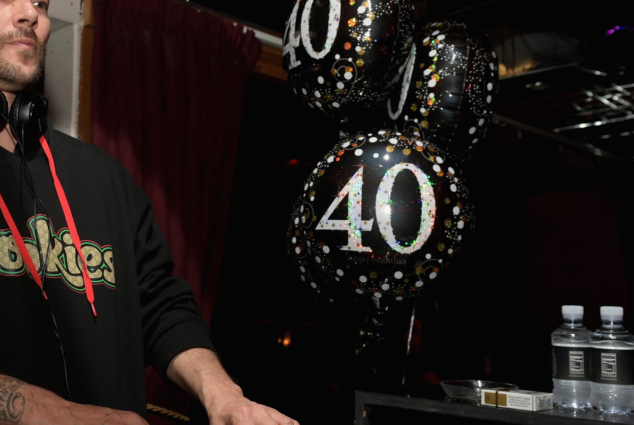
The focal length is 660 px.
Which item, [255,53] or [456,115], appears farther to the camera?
[255,53]

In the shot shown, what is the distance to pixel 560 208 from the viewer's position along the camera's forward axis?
7.58 meters

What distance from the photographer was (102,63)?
268 cm

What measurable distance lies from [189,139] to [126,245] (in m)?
1.57

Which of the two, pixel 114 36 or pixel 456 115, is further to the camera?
pixel 114 36

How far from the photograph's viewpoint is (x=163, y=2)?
9.60 feet

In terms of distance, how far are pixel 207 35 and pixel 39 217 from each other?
1919mm

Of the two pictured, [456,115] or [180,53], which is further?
[180,53]

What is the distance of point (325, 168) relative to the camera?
1973 mm

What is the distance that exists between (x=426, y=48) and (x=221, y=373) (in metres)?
1.40

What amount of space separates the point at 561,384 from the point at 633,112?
15.9ft

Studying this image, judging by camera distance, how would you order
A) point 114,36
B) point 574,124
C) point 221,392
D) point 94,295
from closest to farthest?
point 221,392 → point 94,295 → point 114,36 → point 574,124

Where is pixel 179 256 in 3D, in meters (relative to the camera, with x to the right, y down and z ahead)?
(-0.61, 0.19, 2.90)

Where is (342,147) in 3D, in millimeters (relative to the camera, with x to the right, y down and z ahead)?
(72, -191, 1980)

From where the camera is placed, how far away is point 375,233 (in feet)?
6.02

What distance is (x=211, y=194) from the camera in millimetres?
3114

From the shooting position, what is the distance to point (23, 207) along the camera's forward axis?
53.7 inches

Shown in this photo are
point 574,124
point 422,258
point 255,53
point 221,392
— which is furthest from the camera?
point 574,124

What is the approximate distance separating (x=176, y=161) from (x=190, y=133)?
0.17 meters

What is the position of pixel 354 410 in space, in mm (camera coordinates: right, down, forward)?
(93, 501, 1684)

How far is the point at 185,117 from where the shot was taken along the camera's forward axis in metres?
3.03

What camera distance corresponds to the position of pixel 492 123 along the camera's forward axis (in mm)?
5589

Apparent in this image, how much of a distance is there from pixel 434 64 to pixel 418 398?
1108mm
